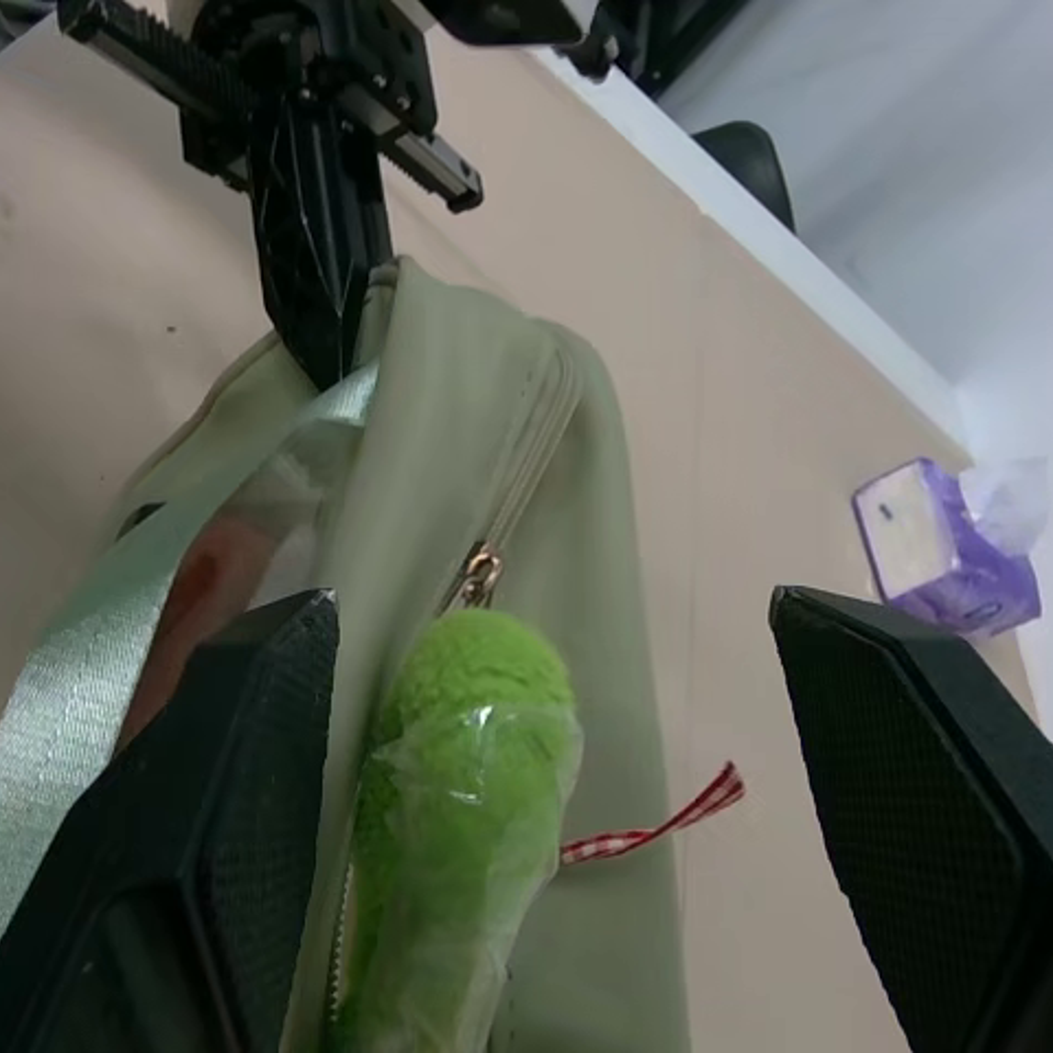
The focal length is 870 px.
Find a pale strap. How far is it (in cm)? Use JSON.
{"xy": [69, 657], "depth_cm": 11.8}
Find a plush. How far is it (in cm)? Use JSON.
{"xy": [461, 749], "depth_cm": 10.2}
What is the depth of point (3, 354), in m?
0.272
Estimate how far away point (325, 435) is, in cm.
14.3
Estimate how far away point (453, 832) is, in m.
0.100
